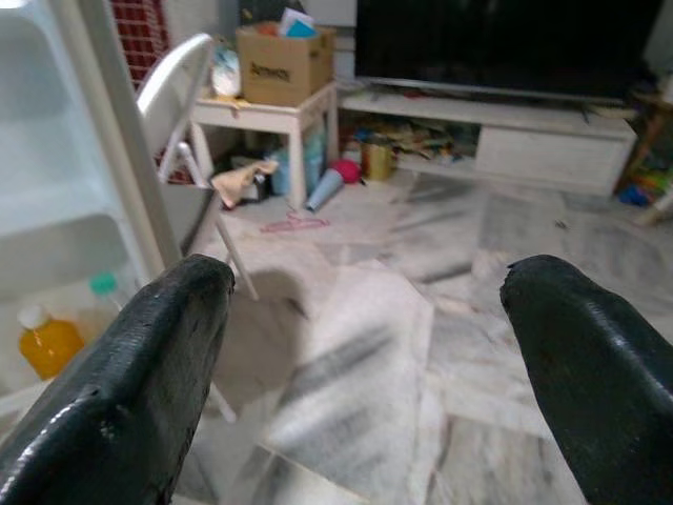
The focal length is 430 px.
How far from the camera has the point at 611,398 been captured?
2.61 inches

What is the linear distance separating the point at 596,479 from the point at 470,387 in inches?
40.37

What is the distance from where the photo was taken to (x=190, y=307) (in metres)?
0.08

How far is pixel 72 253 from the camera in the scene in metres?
0.53

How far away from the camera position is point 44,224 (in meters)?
0.46

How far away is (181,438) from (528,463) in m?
0.98

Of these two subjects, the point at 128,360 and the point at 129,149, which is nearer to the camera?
the point at 128,360

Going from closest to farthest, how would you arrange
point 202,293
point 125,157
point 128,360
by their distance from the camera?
point 128,360 → point 202,293 → point 125,157

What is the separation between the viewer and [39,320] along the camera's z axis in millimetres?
532

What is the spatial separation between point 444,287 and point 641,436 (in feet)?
4.22

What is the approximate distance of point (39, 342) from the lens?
53.9 centimetres

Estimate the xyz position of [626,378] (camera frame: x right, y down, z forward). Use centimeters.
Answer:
(4.3, 1.9, 6.3)

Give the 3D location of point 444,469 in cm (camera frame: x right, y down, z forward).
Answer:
(21.9, 44.1, 86.1)

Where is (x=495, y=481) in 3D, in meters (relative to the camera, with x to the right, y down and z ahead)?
(0.316, 0.456, 0.845)

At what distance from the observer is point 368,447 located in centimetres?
89.9

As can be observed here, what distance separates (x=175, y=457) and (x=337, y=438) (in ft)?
3.02

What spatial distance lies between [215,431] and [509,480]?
61.3 cm

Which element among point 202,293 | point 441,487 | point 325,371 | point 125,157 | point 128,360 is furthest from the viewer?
point 325,371

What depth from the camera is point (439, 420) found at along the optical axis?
947 millimetres

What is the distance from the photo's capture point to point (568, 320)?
0.08 m

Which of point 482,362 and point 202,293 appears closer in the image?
point 202,293

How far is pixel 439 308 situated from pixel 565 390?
47.05 inches

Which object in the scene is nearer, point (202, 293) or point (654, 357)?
point (654, 357)
